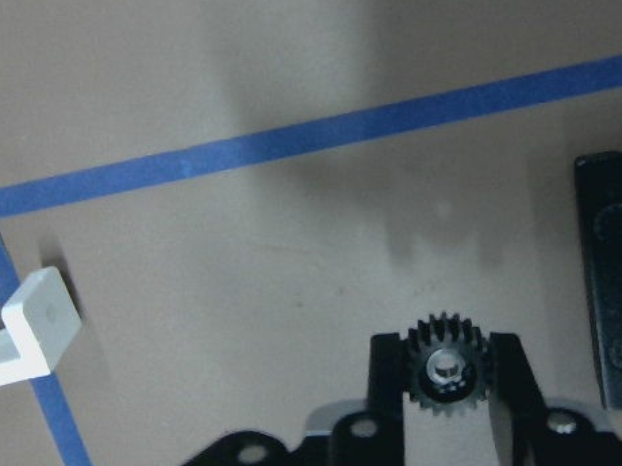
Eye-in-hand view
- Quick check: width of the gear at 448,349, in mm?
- 18 millimetres
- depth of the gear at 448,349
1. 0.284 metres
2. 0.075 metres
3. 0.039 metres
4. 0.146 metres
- 4. 0.146 metres
